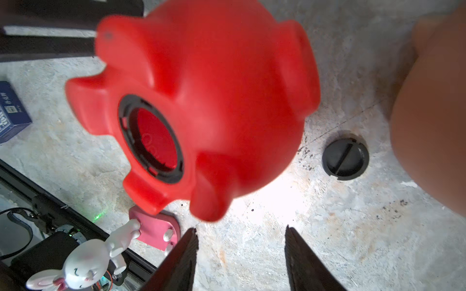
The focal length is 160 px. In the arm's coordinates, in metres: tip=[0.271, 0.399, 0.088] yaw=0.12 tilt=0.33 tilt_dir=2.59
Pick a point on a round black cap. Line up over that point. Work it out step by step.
Round black cap: pixel (345, 160)
Where the gripper would land: (258, 175)
Error right in the picture: about 0.075 m
Error up in the picture: about 0.024 m
Picture right, in the arm's axes = (cos(yaw), sin(yaw)) = (cos(0.12), sin(0.12)) = (0.993, 0.120)
Picture up, in the arm's axes = (-sin(yaw), cos(yaw)) = (-0.120, 0.993)
Move = error right * picture right + error up * picture up = 0.075 * (0.993, 0.120) + 0.024 * (-0.120, 0.993) = (0.072, 0.033) m
Goal = tip + move = (0.271, 0.399) + (0.072, 0.033) = (0.343, 0.432) m
Length of the move = sqrt(0.072^2 + 0.033^2) = 0.079 m
Lined up already (within 0.02 m)? 0.079 >= 0.02, so no
